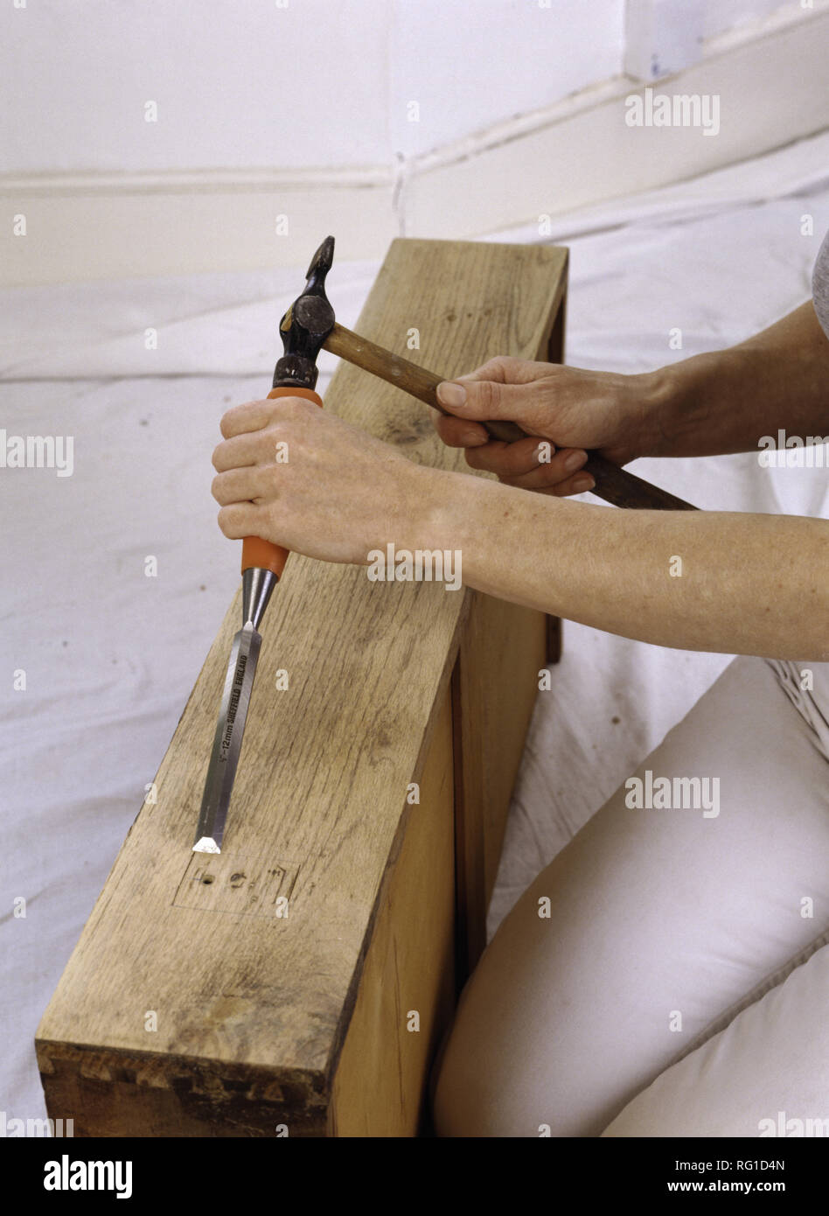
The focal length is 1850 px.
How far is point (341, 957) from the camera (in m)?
0.82
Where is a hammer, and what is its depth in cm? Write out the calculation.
Pixel: (420, 382)
Edge pixels: (289, 312), (693, 510)
Span in the image = √((693 - 289)² + (510 - 312)²) = 450 px
Real span ≈ 25.4 cm
Depth = focal length · real span / span in the image = 1850 · 25.4 / 450 = 104.4 cm
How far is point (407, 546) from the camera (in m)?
0.92
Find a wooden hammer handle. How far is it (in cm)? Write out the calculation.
Pixel: (502, 430)
Edge pixels: (327, 339), (692, 507)
Span in the image = √((692 - 327)² + (507 - 339)²) = 402 px
Real span ≈ 23.1 cm
Depth = focal length · real span / span in the image = 1850 · 23.1 / 402 = 106.3 cm
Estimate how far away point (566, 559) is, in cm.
91.2
